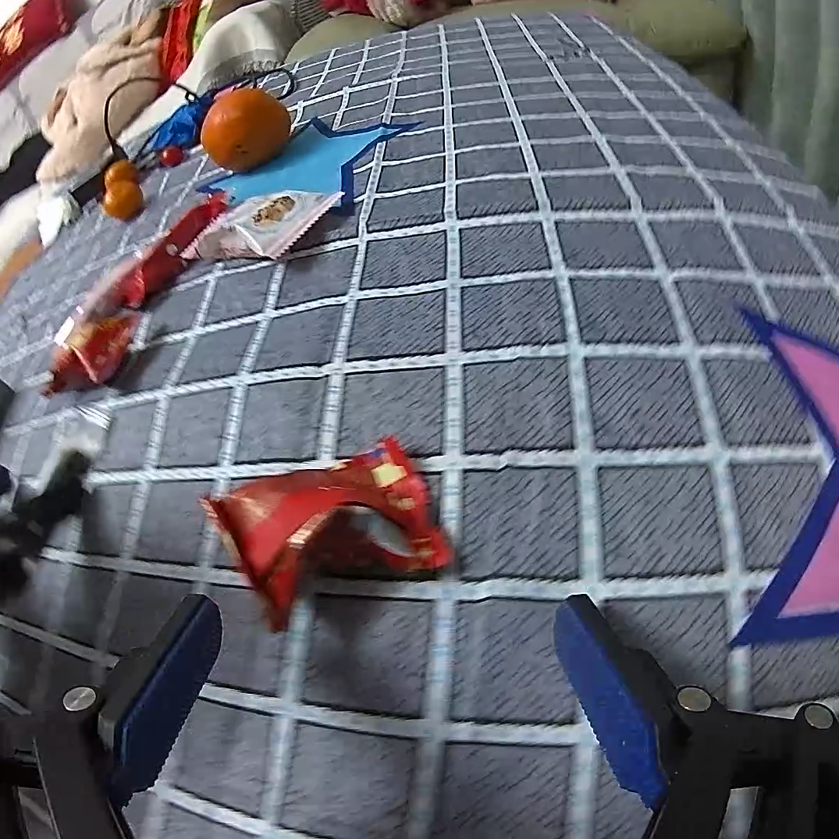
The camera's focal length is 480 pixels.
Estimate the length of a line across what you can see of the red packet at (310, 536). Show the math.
True span ≈ 5.8 cm
Edges: (238, 565), (427, 492)
Span in pixels = √((427 − 238)² + (565 − 492)²) = 203 px
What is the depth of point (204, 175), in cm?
31.4
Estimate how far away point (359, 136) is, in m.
0.263
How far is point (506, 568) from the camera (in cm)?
12.6
